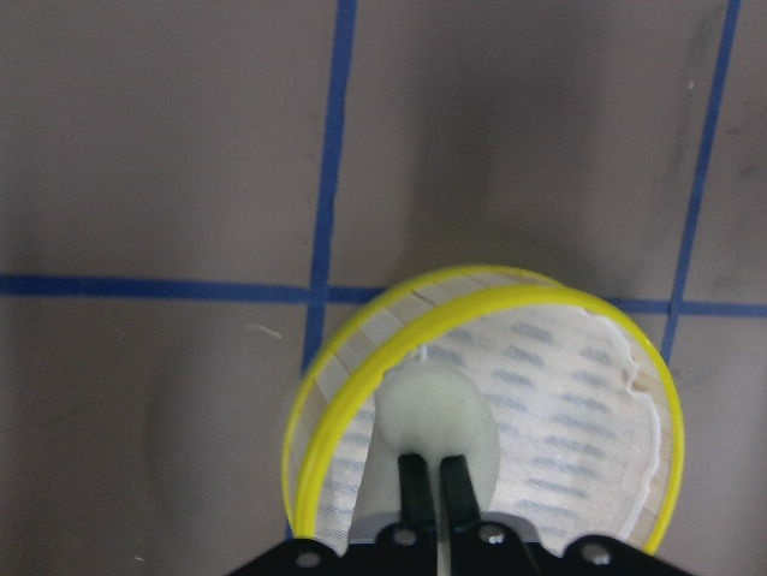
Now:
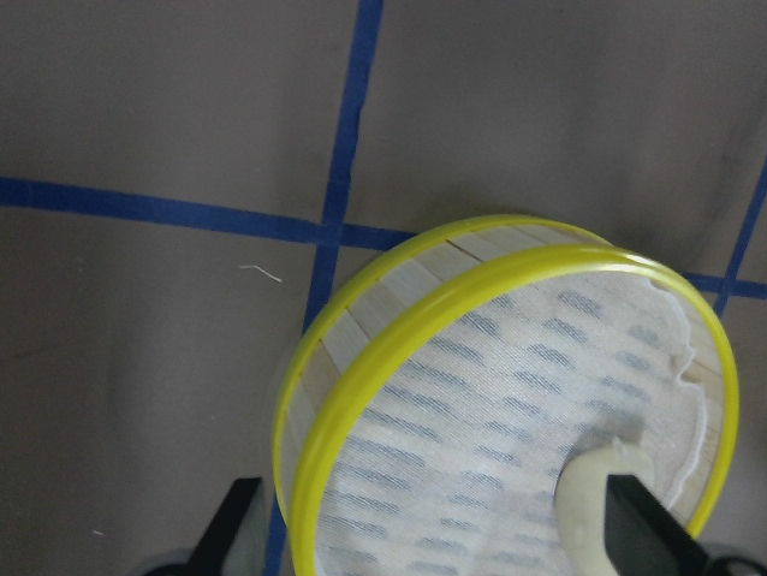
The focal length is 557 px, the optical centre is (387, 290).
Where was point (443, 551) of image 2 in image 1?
out of view
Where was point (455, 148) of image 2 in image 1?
hidden
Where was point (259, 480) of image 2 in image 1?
on the gripper
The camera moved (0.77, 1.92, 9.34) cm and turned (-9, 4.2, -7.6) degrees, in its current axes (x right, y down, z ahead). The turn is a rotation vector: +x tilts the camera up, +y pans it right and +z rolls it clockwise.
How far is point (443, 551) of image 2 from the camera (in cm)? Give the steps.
In image 1: out of view, so can't triangulate
Depth by eye ≈ 28.7 cm
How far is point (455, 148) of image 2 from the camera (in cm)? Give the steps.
In image 1: hidden, so can't triangulate
Depth by eye ≈ 24.8 cm
